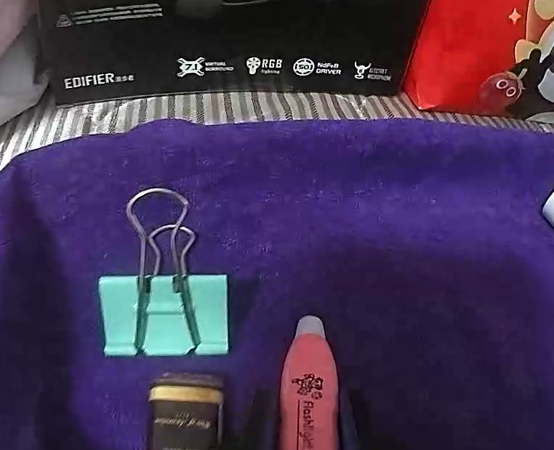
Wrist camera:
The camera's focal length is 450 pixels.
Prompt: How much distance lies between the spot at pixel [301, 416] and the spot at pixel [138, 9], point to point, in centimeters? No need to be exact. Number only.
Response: 20

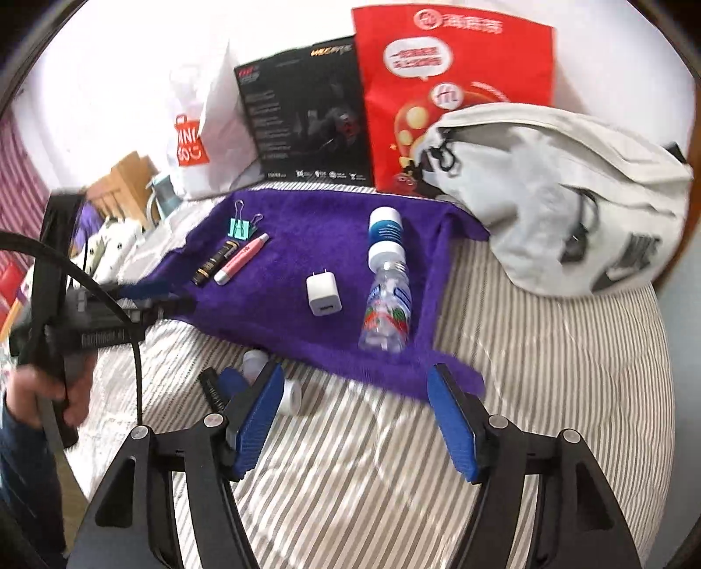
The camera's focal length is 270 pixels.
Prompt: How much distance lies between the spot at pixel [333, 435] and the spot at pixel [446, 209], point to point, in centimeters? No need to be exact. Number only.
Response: 24

